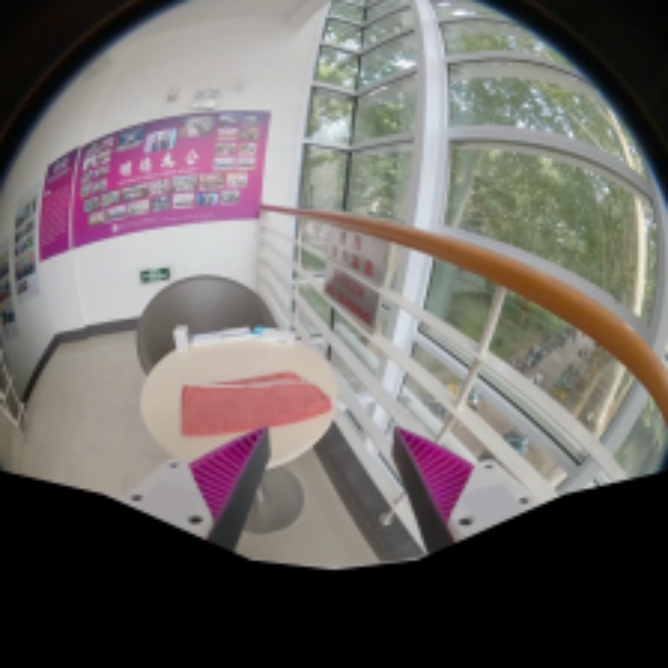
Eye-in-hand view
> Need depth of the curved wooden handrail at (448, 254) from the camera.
477mm
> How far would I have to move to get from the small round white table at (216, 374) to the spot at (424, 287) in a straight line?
1715mm
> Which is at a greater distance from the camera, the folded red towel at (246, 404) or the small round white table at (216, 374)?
the small round white table
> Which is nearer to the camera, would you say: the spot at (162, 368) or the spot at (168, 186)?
the spot at (162, 368)
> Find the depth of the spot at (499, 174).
1094mm
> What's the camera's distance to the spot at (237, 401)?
610mm
